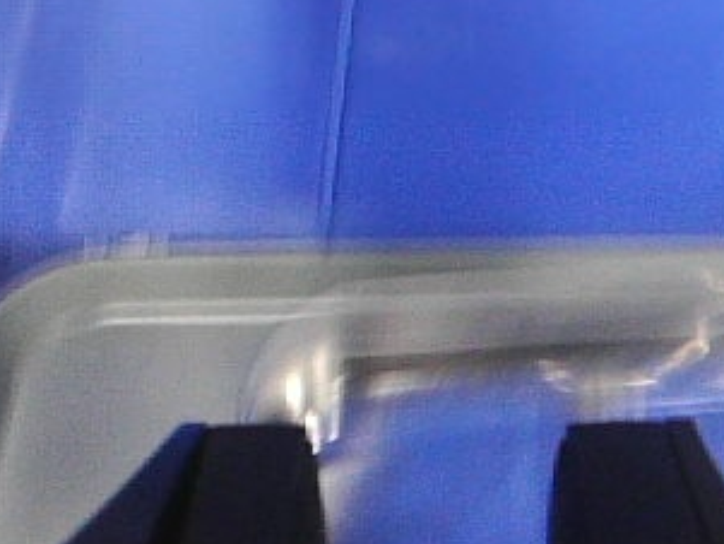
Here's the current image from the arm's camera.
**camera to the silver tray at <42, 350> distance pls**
0.314 metres

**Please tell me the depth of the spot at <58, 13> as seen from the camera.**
0.276 metres

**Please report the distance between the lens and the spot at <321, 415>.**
0.306 metres

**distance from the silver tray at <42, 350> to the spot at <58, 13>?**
0.089 metres

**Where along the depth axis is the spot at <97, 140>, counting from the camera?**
0.302 metres

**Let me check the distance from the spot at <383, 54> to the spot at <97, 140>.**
0.076 metres

